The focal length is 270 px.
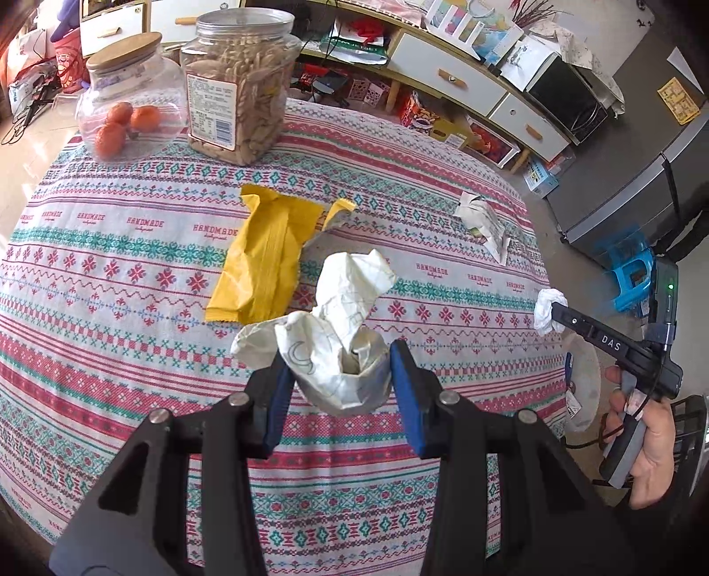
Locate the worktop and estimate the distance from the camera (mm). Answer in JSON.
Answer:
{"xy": [133, 310], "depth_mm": 161}

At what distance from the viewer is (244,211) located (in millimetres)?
224

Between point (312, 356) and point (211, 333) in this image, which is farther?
point (211, 333)

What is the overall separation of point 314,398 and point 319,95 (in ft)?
3.088

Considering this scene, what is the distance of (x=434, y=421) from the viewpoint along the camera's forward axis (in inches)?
2.70

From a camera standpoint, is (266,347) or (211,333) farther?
(211,333)

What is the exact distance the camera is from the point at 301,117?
11.71 inches

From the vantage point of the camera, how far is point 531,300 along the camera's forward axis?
1.008 ft

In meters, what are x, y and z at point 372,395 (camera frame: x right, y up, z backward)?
(0.012, -0.046, -0.101)

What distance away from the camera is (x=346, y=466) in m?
0.167

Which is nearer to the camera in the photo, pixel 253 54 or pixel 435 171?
pixel 253 54

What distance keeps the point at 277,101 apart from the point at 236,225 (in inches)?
5.06

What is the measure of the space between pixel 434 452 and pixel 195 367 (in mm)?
163

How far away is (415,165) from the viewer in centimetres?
33.3

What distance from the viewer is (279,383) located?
0.086 meters

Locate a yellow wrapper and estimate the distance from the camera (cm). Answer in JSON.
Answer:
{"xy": [262, 262], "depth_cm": 18.5}

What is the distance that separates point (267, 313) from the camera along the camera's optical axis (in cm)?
18.3

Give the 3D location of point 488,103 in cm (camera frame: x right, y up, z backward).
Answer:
(58.2, 69.9, -80.8)

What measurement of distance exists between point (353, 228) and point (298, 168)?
0.279 ft
